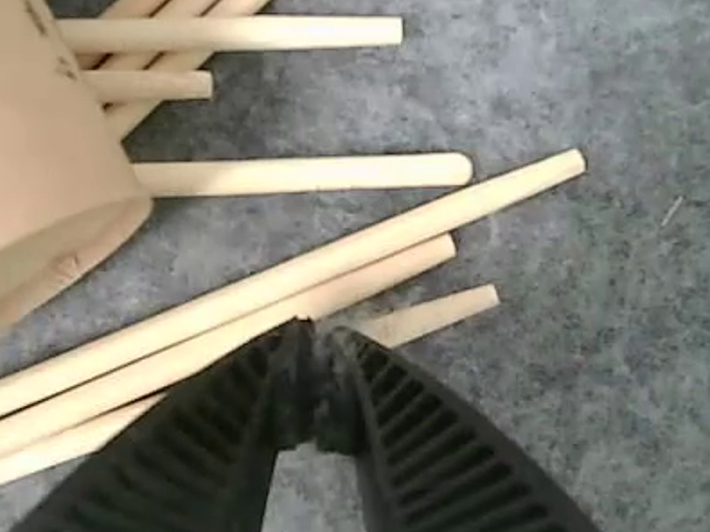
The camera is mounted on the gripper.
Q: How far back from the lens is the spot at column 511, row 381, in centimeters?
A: 13.6 centimeters
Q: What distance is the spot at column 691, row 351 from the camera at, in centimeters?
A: 13.4 centimeters
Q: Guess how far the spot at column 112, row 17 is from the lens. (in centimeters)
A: 14.0 centimeters
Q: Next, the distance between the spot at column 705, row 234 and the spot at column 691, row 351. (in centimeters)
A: 2.0 centimeters
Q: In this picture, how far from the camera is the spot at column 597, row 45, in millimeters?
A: 137 millimeters
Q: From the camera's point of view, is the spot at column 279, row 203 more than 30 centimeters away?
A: no
